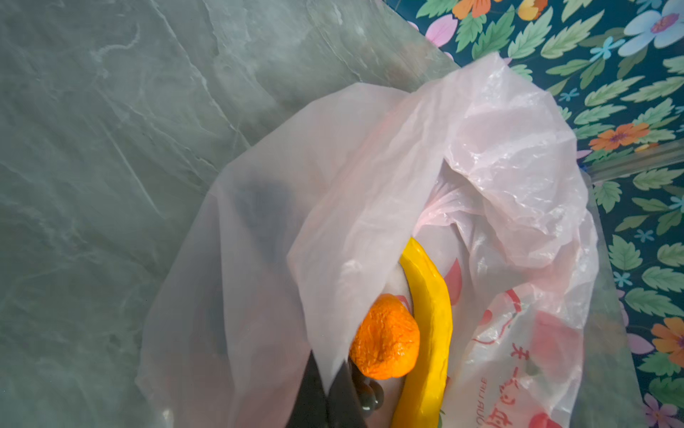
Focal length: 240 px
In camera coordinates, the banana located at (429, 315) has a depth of 208 millimetres.
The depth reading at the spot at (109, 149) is 147 millimetres.
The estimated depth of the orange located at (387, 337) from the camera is 168 millimetres.
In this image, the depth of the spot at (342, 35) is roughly 272 millimetres.
